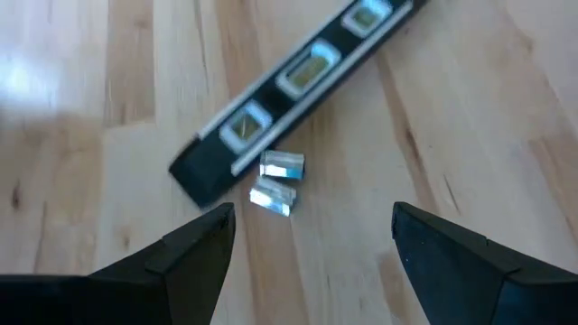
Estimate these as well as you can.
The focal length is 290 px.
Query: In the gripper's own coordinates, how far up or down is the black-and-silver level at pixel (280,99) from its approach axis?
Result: Up by 3.0 cm
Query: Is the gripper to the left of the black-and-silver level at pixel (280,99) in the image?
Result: No
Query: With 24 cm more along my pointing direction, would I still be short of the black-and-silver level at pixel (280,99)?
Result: No
